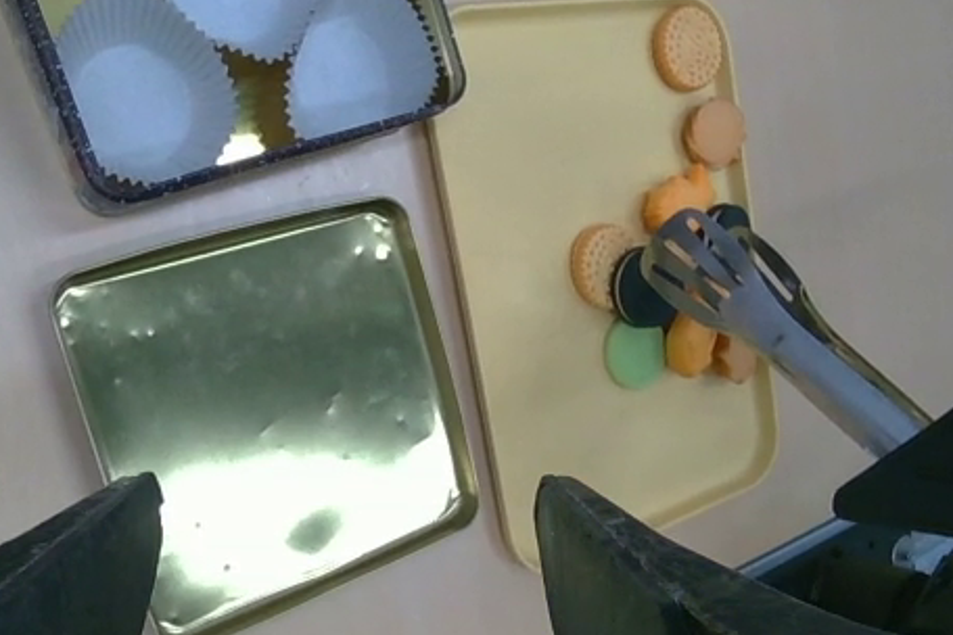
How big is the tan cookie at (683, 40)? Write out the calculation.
Actual size ≈ 4.7 cm
Opposite edges: (669, 11), (705, 84)
Size in pixels = √((705 - 669)² + (84 - 11)²) = 81 px
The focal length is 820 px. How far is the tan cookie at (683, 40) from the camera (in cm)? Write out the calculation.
Depth = focal length × actual size / size in pixels = 820 × 4.7 / 81 = 47.6 cm
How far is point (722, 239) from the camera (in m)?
0.394
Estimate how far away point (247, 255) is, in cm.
37.3
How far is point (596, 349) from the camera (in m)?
0.470
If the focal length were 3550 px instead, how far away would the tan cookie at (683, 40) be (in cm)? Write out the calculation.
Depth = focal length × actual size / size in pixels = 3550 × 4.7 / 81 = 206.0 cm
